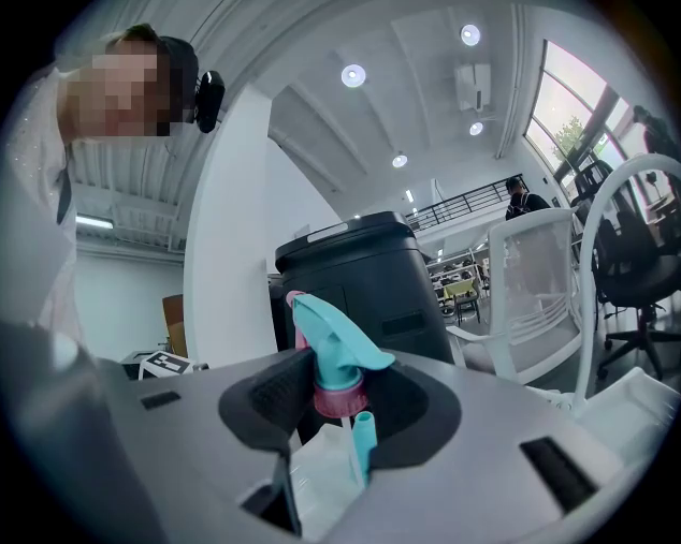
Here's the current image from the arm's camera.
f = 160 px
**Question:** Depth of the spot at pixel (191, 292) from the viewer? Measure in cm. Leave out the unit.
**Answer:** 32.2

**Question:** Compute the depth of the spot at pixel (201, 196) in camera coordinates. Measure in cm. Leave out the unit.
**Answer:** 38.4

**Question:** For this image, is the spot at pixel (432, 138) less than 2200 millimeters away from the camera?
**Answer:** No

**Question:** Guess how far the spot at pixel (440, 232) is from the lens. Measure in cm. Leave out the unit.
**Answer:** 525.3

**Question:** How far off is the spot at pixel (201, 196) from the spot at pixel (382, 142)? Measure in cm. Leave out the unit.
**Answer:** 564.1

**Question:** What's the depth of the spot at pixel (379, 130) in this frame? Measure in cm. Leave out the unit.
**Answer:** 380.0

